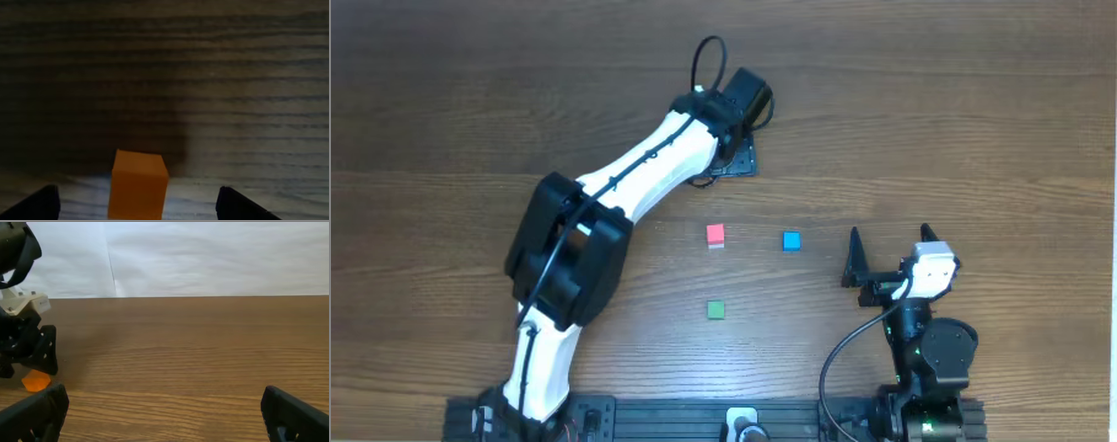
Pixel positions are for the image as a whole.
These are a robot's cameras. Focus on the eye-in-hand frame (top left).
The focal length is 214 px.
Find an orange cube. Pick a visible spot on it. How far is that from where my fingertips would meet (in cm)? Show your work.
Where the fingertips would meet: pixel (136, 198), depth ≈ 9.6 cm
Orange cube: pixel (137, 187), depth ≈ 10.0 cm
Ahead = object depth - fingertip depth = 10.0 - 9.6 = 0.4 cm
Right of the fingertips ≈ 0.1 cm
Down from the fingertips ≈ -0.4 cm
Distance = √(ahead² + right² + down²) = √(0.4² + 0.1² + (-0.4)²) = 0.6 cm
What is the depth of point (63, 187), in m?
0.127
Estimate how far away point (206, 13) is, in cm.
11.1
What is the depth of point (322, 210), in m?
0.137
